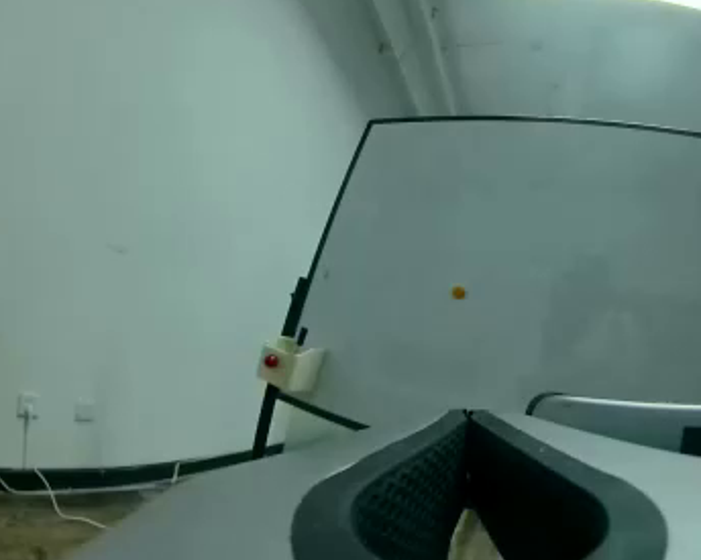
Operator: What's the range from the camera to the spot at pixel (x=577, y=35)?
Robot: Approximately 169.5cm
Operator: How far into the scene is the spot at pixel (x=693, y=51), counting from the camera?
Robot: Approximately 109.0cm
Operator: Which object has the greater depth, the spot at pixel (x=587, y=198) or the spot at pixel (x=479, y=129)?
Robot: The spot at pixel (x=479, y=129)
Operator: Let me know the depth of the spot at pixel (x=455, y=290).
Robot: Approximately 77.9cm
Operator: I'd like the distance from the camera to the spot at pixel (x=373, y=290).
Robot: Approximately 89.9cm
Operator: Kindly provide the distance between the spot at pixel (x=693, y=51) and the spot at pixel (x=587, y=198).
Robot: Approximately 273.4cm
Operator: How far does the camera sit from the spot at pixel (x=302, y=475)?
Robot: Approximately 7.6cm
Operator: what is distance between the spot at pixel (x=455, y=290) and the spot at pixel (x=479, y=129)
Robot: Approximately 56.7cm
